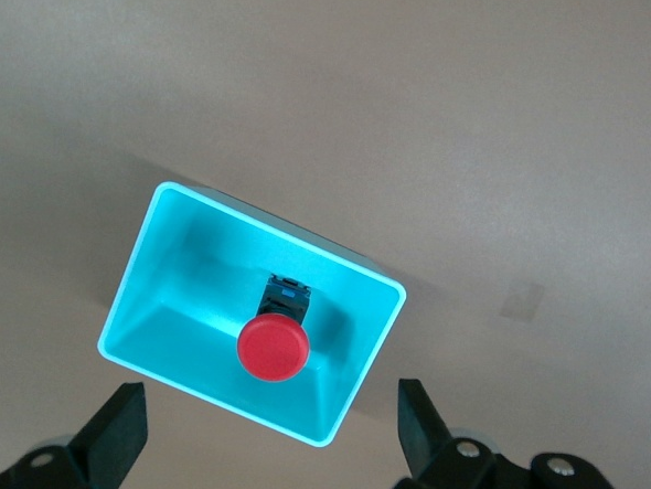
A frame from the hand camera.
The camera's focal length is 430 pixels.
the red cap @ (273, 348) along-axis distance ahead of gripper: 6.2 cm.
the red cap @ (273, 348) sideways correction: Left by 0.5 cm.
